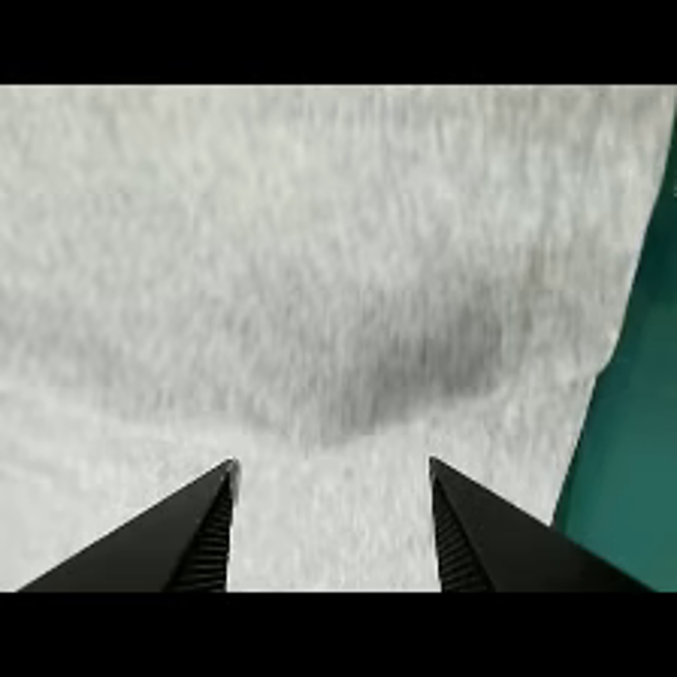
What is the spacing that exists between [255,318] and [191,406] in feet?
0.151

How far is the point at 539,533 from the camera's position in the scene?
0.121 metres

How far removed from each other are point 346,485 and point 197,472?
57 millimetres

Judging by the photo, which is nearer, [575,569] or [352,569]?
[575,569]

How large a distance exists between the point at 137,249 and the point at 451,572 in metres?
0.129

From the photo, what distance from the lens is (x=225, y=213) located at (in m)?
0.193

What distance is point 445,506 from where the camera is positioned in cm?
14.6

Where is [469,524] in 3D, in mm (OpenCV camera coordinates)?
(33, 28, 130)

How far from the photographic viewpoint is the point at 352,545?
0.247 m

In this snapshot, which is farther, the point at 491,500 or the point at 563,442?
the point at 563,442

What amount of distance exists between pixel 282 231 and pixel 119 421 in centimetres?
10.3

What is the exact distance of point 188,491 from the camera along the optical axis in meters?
0.146

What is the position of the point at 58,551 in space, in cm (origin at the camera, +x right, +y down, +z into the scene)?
(-10.4, 7.7, 30.6)

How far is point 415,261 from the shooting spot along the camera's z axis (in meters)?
0.184

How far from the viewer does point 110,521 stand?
0.935ft

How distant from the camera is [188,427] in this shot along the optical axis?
24.3 centimetres

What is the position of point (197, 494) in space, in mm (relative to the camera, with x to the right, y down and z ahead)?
(-20, 25, 144)

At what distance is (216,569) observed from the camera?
149 mm

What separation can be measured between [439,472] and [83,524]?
0.612 ft

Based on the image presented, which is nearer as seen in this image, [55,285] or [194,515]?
[194,515]

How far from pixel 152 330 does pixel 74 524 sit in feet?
0.371
